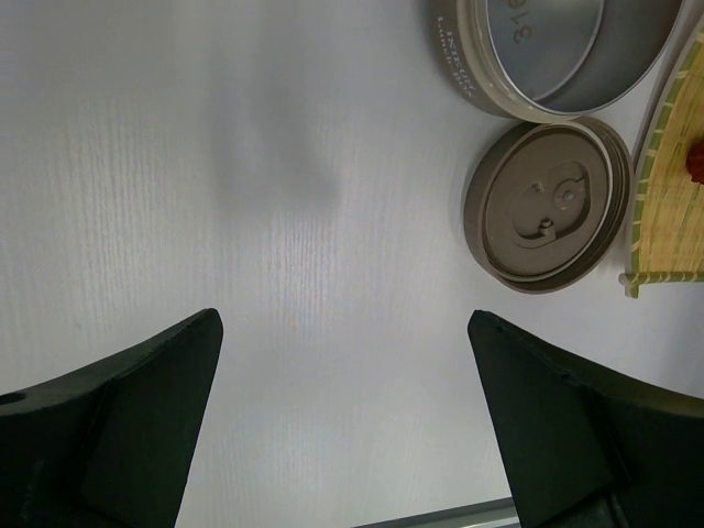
- To get my fingers lined up with the lid at pixel (548, 189), which way and how far do I move sideways, in centimetres? Number only. Positive means left.
= -13.0
- How far is the lid at pixel (548, 189) in front of your fingers, counting only the gripper's forward direction, in centimetres? Number only.
= 14.1
